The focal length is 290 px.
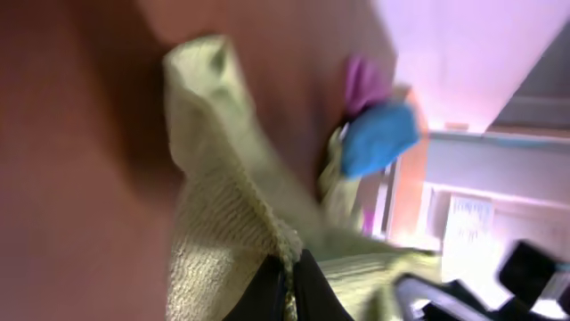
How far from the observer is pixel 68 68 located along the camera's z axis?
0.517 ft

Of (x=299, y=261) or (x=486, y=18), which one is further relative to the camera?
(x=486, y=18)

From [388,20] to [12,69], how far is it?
2.582ft

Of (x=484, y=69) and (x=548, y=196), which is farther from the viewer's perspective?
(x=548, y=196)

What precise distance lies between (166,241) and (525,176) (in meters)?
3.647

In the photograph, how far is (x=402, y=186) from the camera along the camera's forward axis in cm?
143.6

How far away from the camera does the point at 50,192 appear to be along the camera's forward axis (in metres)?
0.159

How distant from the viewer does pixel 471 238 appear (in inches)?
129.91

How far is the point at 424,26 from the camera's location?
74.7 centimetres

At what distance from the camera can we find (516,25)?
69.9 centimetres

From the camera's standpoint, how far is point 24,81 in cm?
14.3

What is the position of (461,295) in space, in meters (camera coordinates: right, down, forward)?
(0.121, 0.093, 0.199)

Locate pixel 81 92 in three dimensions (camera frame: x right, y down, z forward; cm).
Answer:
(-11.9, -4.0, 16.5)

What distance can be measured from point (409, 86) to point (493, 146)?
2.377m

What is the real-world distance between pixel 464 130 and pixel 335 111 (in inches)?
79.54

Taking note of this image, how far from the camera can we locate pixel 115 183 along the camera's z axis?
19.0cm

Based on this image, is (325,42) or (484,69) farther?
(484,69)

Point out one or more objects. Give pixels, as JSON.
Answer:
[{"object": "cloth", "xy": [223, 222]}]
